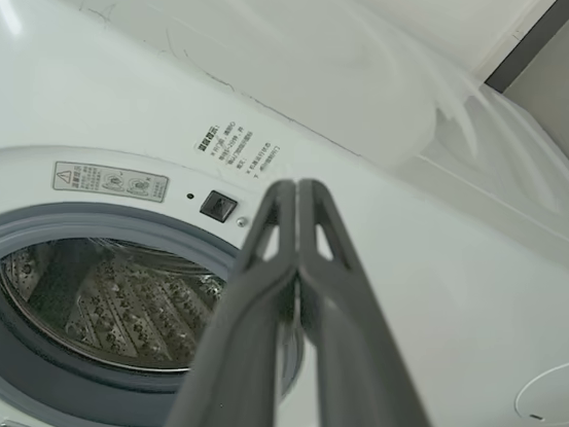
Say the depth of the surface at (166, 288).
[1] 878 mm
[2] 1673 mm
1
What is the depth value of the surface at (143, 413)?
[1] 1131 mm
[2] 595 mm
2
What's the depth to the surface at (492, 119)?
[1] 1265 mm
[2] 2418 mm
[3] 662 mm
3
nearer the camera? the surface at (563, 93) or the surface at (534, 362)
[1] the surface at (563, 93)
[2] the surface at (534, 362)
2
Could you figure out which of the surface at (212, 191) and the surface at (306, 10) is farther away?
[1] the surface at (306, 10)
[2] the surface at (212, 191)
1
